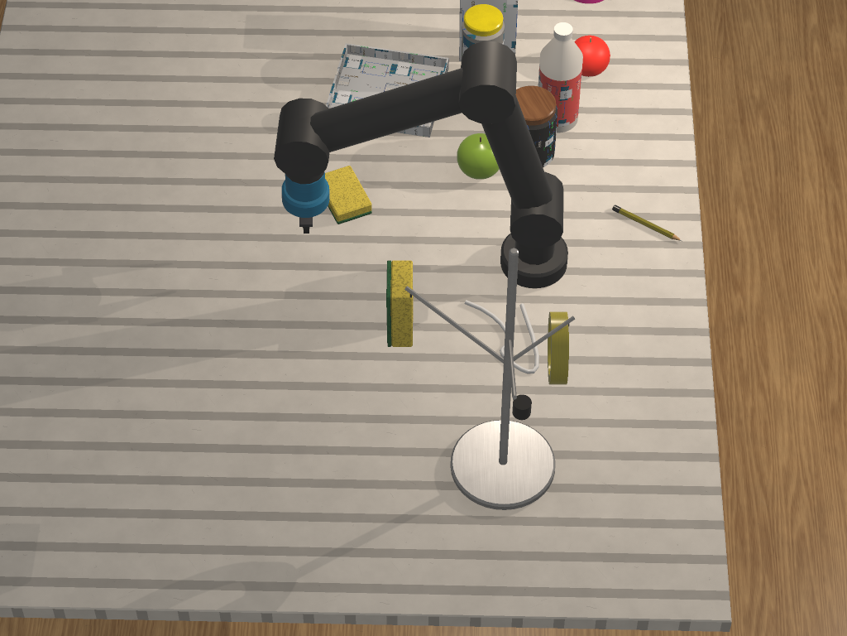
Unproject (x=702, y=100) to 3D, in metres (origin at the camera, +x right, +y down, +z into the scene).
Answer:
(0.594, -0.462, 4.455)

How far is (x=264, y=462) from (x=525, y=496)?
15.26 inches

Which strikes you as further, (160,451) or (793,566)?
(793,566)

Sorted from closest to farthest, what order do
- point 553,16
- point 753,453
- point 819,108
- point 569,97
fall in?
point 569,97 → point 553,16 → point 753,453 → point 819,108

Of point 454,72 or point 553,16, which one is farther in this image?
point 553,16

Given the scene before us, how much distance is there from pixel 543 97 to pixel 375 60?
361 millimetres

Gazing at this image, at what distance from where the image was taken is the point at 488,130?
3041 mm

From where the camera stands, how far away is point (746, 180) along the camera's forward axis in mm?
4315

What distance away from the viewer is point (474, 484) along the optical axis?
3.037 metres

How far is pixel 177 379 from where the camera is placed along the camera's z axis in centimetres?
317.1

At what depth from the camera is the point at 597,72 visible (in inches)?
139.23

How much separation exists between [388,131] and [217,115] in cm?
56.1

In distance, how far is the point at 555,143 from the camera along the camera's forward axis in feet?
11.255

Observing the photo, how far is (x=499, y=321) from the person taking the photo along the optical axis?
323.1 centimetres

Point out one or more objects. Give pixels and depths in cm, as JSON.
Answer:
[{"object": "pencil", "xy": [645, 223], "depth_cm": 335.2}, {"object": "cap", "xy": [522, 407], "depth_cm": 269.0}]

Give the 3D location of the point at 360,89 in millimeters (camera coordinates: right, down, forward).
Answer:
(-107, -385, 3544)

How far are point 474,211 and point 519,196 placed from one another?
24.3 cm

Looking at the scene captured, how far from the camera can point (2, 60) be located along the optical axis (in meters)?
3.591
